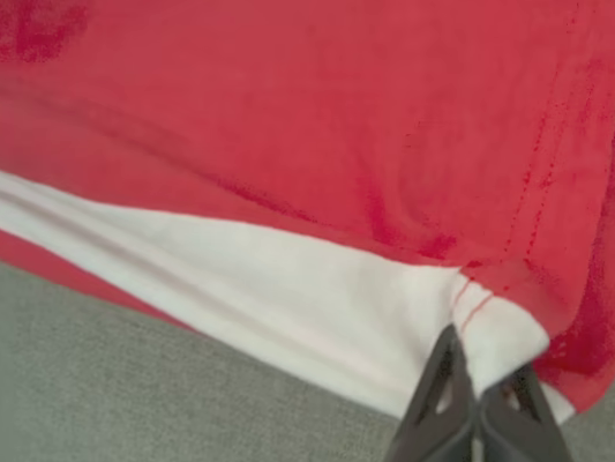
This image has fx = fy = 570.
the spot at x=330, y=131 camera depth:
0.179 m
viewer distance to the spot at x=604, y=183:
0.130 m
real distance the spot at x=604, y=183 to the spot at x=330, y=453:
0.107 m
